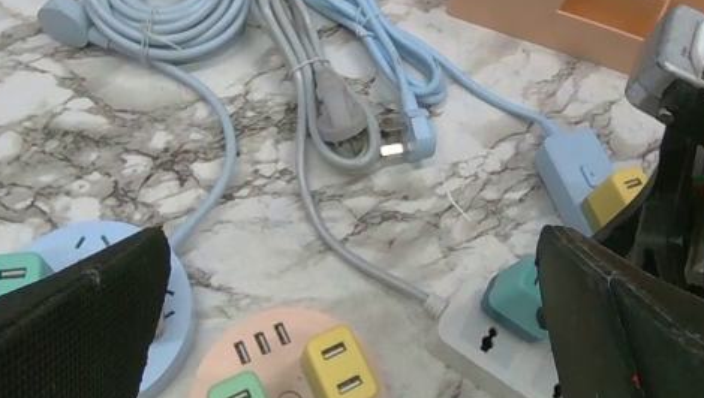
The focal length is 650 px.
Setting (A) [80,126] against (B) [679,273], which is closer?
(B) [679,273]

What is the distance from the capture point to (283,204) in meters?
0.439

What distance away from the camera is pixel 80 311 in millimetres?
107

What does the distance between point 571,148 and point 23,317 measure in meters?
0.420

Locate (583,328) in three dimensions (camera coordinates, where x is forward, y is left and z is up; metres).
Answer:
(0.117, -0.042, -0.023)

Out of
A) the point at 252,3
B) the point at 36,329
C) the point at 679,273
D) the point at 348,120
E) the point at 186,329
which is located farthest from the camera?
the point at 252,3

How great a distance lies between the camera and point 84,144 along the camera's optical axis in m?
0.438

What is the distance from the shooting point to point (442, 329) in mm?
395

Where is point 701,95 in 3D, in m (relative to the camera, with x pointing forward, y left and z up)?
(0.211, -0.118, 0.035)

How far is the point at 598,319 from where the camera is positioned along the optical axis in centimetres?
11.0

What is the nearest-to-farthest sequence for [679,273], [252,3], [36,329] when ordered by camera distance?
[36,329]
[679,273]
[252,3]

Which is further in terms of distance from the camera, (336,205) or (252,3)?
(252,3)

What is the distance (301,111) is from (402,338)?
0.170 metres

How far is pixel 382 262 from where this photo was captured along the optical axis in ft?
1.416

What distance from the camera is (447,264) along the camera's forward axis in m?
0.436

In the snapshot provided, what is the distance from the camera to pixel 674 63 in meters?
0.211

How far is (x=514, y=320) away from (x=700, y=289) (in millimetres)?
146

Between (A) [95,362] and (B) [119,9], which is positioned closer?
(A) [95,362]

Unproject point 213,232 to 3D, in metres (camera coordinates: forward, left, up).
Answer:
(0.425, 0.089, -0.021)

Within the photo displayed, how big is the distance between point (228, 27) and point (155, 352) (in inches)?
8.98

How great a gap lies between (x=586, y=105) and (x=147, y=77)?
0.338 metres

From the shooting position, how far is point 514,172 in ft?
1.559

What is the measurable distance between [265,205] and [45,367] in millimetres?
341
